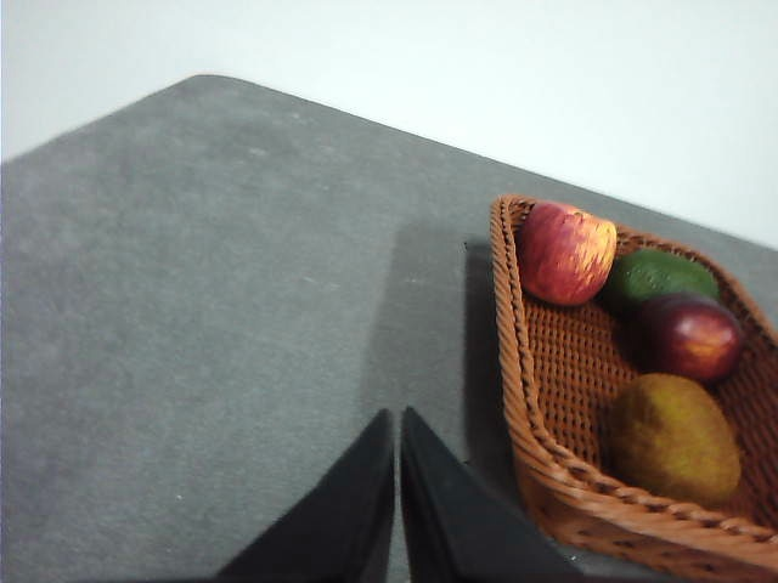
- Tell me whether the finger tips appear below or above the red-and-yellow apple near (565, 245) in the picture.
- Below.
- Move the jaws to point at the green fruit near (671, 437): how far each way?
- 127 mm to the right, 84 mm down.
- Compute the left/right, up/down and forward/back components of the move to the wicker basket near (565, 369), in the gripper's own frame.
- 106 mm to the right, 99 mm down, 208 mm forward.
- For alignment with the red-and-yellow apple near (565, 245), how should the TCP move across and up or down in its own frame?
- 113 mm to the right, 32 mm down.
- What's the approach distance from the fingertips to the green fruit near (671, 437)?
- 114 mm.
